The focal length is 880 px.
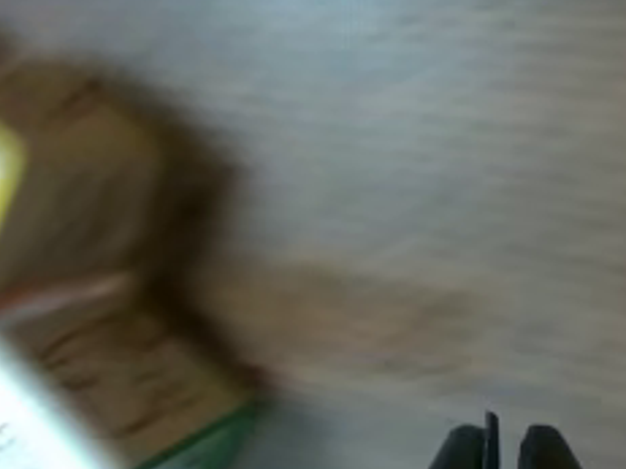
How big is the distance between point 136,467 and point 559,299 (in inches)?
2.44

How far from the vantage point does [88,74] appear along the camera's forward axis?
158mm

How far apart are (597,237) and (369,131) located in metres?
0.037

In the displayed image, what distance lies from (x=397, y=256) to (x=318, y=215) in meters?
0.014

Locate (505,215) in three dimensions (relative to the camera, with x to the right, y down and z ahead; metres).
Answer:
(0.027, -0.003, 0.121)

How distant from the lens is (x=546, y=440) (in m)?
0.086

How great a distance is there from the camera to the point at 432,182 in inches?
4.97

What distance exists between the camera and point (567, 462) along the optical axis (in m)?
0.081

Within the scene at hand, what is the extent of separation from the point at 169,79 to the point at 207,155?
0.014 meters

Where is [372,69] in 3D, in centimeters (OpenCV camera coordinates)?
(0.9, -2.4, 12.8)

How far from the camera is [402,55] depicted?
125 mm

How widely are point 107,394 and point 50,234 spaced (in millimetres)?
26

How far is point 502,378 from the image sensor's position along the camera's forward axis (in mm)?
126

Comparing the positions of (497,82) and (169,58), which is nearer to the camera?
(497,82)

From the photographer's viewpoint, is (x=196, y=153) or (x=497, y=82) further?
(x=196, y=153)

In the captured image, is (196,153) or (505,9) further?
(196,153)

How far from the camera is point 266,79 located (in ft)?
0.456

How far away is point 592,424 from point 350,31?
0.066 meters

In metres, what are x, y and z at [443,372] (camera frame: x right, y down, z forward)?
(0.019, 0.020, 0.131)

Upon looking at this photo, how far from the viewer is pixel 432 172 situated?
0.126 meters

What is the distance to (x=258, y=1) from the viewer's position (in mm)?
137
